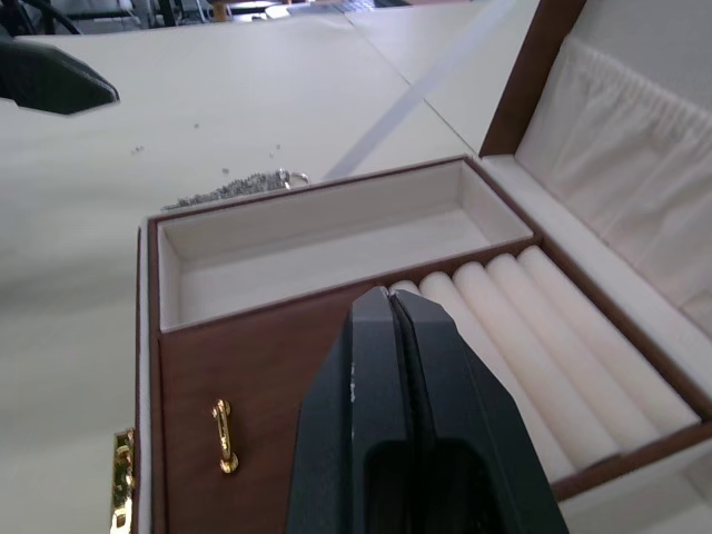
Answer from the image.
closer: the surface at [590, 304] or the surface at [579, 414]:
The surface at [579, 414]
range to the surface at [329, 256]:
0.22 m
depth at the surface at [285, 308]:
0.15 m
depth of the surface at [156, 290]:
0.16 m
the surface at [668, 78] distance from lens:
0.16 m
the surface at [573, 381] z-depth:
0.13 m
